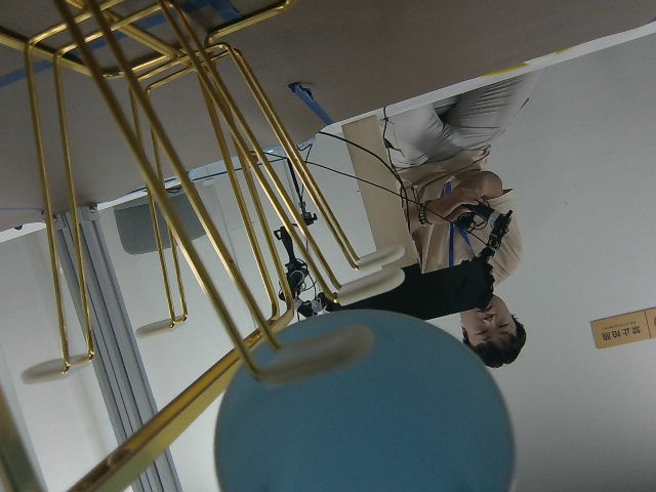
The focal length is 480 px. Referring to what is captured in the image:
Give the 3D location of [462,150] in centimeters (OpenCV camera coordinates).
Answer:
(47.4, -34.4, 167.2)

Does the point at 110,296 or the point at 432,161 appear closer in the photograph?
the point at 110,296

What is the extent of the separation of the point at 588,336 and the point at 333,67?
8.022 feet

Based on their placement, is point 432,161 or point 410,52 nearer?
point 410,52

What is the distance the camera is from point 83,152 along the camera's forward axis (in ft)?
1.430

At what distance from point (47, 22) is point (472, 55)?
399 millimetres

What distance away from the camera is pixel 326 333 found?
5.69 inches

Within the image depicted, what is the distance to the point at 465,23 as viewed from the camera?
1.270ft

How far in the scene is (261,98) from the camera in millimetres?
251

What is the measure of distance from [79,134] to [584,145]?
8.046 ft

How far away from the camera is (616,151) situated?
7.524 feet

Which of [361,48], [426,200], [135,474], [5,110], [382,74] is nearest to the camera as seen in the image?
[135,474]

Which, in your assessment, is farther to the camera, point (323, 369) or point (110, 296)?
point (110, 296)

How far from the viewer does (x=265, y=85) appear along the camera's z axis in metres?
0.395

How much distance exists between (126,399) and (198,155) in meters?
0.375

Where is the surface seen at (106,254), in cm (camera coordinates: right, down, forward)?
(-33.1, 1.0, 70.9)

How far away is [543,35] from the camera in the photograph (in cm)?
49.2

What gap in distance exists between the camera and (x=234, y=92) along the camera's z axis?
397mm

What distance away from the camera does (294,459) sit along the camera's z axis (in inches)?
7.70

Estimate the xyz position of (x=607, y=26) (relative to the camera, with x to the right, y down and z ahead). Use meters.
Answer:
(0.310, -0.246, 0.525)

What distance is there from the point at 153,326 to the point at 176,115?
0.210m

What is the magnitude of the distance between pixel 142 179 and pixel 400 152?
105.8 centimetres

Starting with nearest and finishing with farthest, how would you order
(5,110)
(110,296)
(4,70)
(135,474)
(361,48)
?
(135,474)
(4,70)
(5,110)
(361,48)
(110,296)
